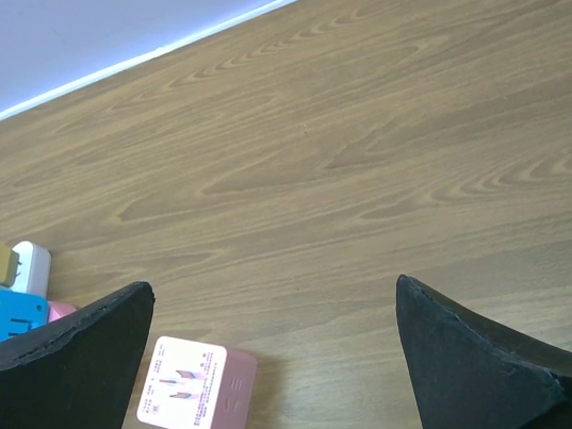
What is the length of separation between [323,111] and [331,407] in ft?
0.884

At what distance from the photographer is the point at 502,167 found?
325mm

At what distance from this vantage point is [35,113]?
2.072 feet

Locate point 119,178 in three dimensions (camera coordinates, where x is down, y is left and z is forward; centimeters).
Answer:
(-4.2, 19.4, 49.3)

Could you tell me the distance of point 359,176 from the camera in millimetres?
370

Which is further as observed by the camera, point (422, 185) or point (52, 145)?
point (52, 145)

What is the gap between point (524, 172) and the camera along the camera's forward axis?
31.6 cm

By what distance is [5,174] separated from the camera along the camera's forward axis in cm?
59.5

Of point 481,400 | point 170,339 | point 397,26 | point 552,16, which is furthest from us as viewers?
point 397,26

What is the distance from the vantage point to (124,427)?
0.353 m

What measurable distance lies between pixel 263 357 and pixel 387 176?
7.16 inches

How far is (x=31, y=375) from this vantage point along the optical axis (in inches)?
3.17

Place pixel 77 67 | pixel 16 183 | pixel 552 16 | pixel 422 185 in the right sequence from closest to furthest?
1. pixel 422 185
2. pixel 552 16
3. pixel 16 183
4. pixel 77 67

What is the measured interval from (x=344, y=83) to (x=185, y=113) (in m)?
0.190

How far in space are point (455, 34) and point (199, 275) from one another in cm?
32.7

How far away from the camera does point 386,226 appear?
0.341 metres

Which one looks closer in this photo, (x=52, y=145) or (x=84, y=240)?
(x=84, y=240)

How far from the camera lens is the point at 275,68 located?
0.471 meters

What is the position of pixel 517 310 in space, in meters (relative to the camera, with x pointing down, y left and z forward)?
(0.065, -0.156, 0.278)

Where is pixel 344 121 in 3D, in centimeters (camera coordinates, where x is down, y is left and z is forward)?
(-8.7, -5.5, 40.2)

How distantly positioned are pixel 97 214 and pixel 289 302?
0.268m

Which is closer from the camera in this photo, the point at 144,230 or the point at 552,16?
the point at 552,16

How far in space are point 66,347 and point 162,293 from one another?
317 mm
